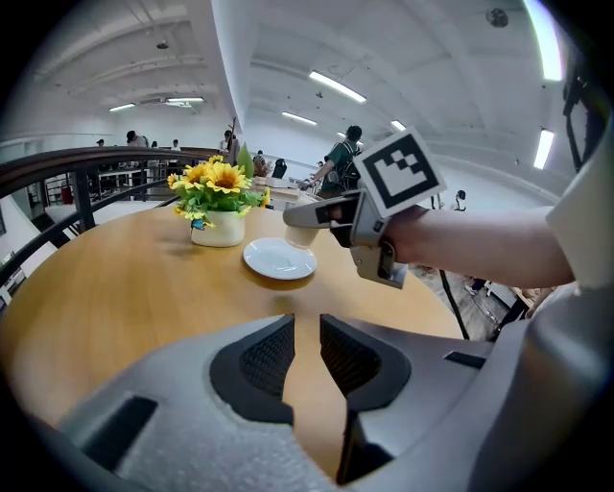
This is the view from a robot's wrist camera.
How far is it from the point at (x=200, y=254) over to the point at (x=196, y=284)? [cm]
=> 8.7 cm.
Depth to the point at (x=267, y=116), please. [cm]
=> 438.1 cm.
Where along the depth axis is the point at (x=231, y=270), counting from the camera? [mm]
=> 234 mm.
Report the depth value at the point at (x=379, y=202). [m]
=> 0.119 m.
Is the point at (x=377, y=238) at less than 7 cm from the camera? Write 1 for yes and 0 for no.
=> 0
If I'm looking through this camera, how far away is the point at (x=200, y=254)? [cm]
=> 24.5 cm.
